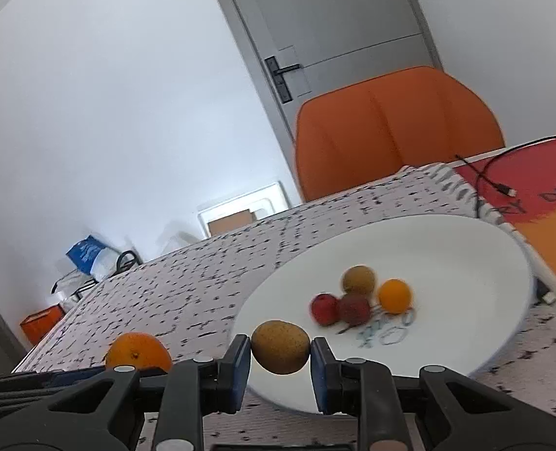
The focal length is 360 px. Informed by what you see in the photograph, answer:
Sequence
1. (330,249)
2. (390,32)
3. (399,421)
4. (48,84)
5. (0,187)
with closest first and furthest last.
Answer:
(399,421)
(330,249)
(390,32)
(48,84)
(0,187)

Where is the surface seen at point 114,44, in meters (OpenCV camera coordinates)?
(-0.859, -0.981, 1.626)

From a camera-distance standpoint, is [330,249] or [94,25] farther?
[94,25]

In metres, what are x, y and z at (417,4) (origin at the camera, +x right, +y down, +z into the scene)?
(0.655, -1.080, 1.422)

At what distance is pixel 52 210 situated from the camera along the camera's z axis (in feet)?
6.527

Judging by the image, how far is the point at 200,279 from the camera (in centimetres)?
45.9

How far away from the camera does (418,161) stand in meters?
0.782

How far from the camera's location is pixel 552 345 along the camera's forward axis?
157mm

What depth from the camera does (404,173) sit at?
53.7cm

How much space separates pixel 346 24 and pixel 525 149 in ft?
4.432

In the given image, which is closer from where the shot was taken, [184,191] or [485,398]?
[485,398]

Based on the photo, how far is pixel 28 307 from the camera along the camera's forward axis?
7.415ft

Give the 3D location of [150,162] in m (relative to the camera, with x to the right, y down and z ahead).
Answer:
(-0.678, -0.347, 1.852)

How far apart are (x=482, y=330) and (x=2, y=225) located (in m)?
2.775

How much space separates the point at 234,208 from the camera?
6.169 ft

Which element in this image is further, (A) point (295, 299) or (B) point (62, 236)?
(B) point (62, 236)

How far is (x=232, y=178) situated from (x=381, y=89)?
45.25 inches

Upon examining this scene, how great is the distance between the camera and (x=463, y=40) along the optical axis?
1181mm

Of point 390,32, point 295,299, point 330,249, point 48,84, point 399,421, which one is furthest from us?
point 48,84

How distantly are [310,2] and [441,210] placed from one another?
153.9 cm

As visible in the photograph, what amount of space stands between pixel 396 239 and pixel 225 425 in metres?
0.200

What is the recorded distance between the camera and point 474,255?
0.236m

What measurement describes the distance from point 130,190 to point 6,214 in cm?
105.8
